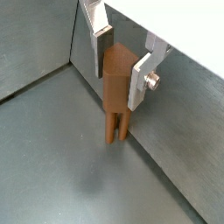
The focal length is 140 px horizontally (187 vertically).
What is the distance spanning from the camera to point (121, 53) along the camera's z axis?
147 millimetres

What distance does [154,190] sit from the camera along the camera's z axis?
17.0 centimetres

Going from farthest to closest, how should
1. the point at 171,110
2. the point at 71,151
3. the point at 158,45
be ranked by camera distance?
the point at 71,151 > the point at 171,110 > the point at 158,45

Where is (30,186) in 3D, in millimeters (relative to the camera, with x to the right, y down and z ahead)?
(-100, 70, 171)

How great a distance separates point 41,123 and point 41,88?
65mm

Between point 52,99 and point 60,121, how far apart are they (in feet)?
0.15

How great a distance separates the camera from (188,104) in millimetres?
162

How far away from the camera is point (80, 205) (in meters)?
0.16

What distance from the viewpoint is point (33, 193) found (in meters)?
0.17

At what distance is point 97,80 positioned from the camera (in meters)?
0.24

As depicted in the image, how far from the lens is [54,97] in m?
0.25

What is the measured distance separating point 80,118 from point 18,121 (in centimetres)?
9.9

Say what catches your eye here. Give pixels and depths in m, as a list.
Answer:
- matt grey floor (61,166): 0.184 m

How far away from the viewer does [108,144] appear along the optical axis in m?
0.20

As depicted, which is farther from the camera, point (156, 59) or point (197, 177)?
point (197, 177)

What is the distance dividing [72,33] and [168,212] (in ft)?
0.96

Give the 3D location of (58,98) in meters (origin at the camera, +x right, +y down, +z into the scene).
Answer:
(-0.093, -0.020, 0.248)

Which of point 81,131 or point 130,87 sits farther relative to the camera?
point 81,131
